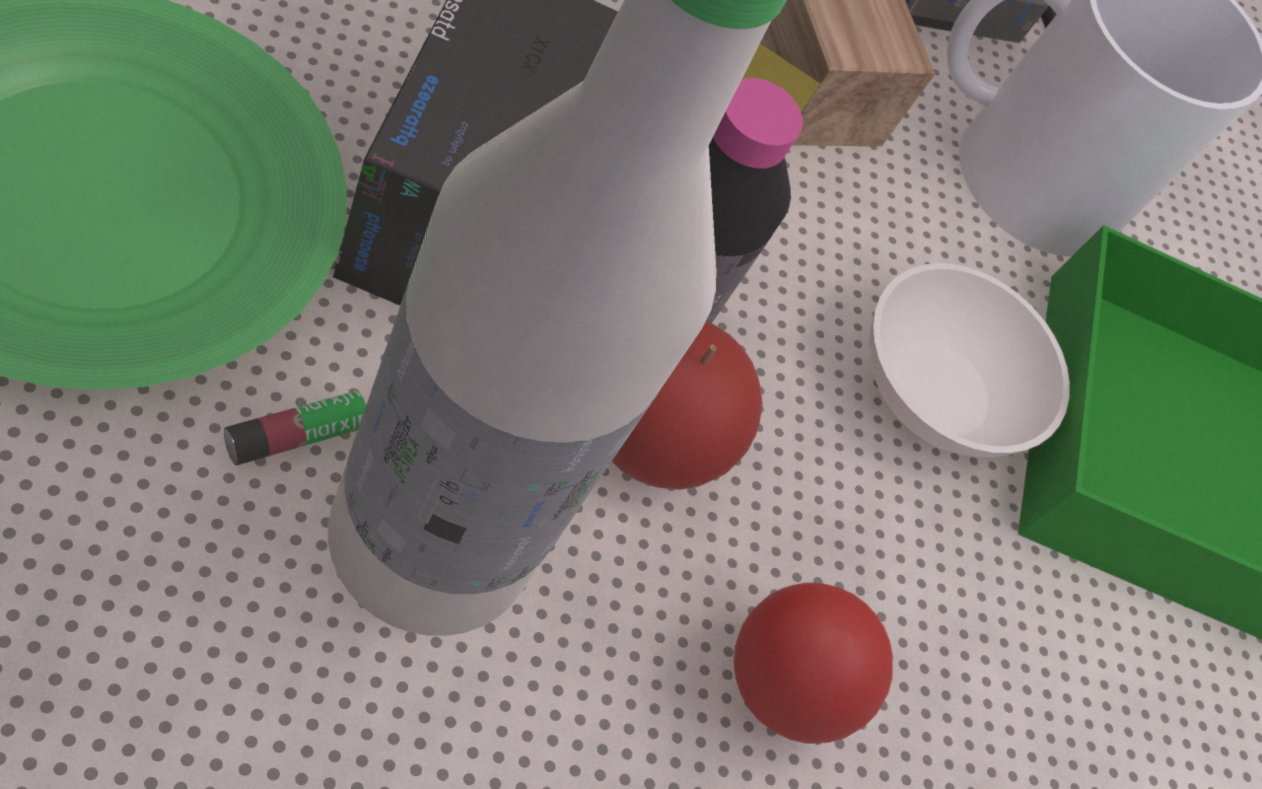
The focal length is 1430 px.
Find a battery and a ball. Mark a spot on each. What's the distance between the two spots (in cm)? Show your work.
Battery: at (294, 427), depth ≈ 50.9 cm
Ball: at (813, 663), depth ≈ 48.5 cm
Gap in the image plane ≈ 19.8 cm
Depth gap = 50.9 - 48.5 = 2.4 cm
Distance = sqrt(gap in the image plane^2 + depth gap^2) = sqrt(19.8^2 + 2.4^2) = 19.9 cm
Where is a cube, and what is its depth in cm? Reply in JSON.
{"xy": [852, 66], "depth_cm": 63.4}
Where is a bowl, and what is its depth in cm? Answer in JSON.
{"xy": [967, 362], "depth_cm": 64.0}
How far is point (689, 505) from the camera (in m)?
0.562
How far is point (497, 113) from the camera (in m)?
0.527
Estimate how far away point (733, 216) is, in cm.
51.7
